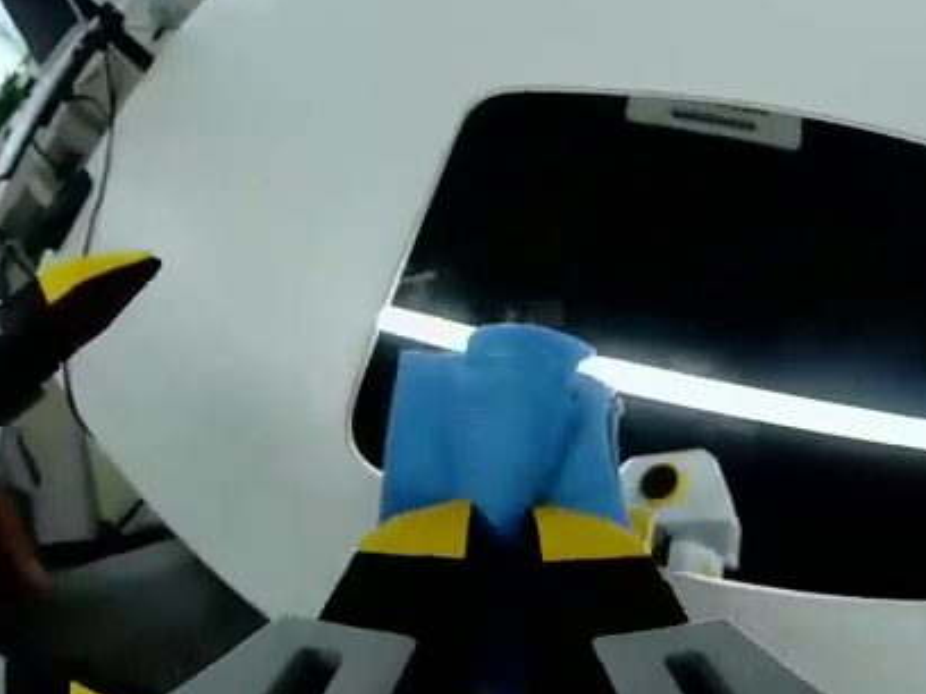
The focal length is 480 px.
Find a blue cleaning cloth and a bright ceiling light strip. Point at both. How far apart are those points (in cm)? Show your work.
Blue cleaning cloth: at (500, 427), depth: about 10.9 cm
Bright ceiling light strip: at (752, 404), depth: about 11.9 cm
Offset in the image plane: about 7.3 cm
Depth offset = 11.9 - 10.9 = 1.0 cm
Distance = sqrt(offset in the image plane^2 + depth offset^2) = sqrt(7.3^2 + 1.0^2) = 7.4 cm
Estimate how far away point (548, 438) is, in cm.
10.9
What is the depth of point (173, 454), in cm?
19.7
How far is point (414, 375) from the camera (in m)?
0.12
